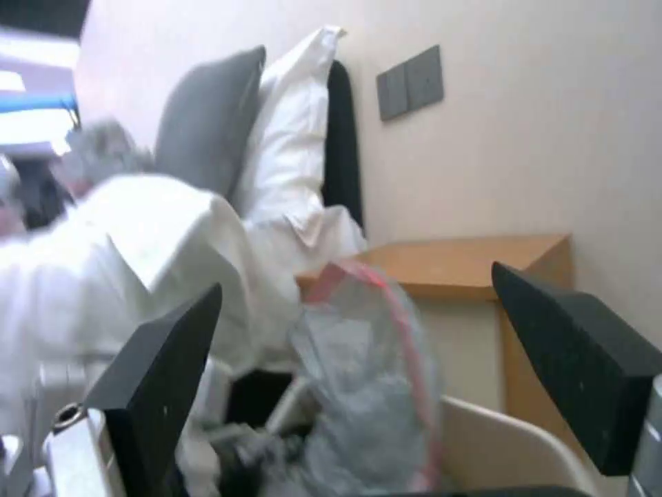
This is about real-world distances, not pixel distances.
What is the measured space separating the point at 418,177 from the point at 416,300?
1.353ft

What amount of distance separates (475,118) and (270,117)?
48.0 cm

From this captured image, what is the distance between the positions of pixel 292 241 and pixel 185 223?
36.7cm

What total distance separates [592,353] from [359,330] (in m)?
0.251

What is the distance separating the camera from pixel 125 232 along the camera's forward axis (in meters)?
0.441

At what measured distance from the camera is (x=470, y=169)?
721 mm

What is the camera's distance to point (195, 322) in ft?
0.340

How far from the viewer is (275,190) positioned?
0.802m

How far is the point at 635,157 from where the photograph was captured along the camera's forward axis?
52.9 cm

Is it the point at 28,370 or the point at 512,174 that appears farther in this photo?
the point at 512,174

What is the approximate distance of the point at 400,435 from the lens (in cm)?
26.8

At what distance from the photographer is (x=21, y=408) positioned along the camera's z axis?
1.300 feet

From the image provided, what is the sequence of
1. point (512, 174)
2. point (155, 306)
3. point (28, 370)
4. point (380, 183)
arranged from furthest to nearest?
point (380, 183), point (512, 174), point (155, 306), point (28, 370)

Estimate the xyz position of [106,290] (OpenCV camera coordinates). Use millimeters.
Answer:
(-319, 42, 473)

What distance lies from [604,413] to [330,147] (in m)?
0.861

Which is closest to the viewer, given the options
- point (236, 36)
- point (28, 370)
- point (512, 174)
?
point (28, 370)

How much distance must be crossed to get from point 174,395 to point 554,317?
0.341ft

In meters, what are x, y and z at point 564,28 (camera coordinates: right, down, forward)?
(0.402, -0.288, 0.573)

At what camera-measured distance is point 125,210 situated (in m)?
0.475

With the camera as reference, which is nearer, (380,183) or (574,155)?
(574,155)

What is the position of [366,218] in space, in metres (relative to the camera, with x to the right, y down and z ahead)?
(0.098, -0.069, 0.947)

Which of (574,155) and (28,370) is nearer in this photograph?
(28,370)

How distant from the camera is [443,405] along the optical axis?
0.274 meters
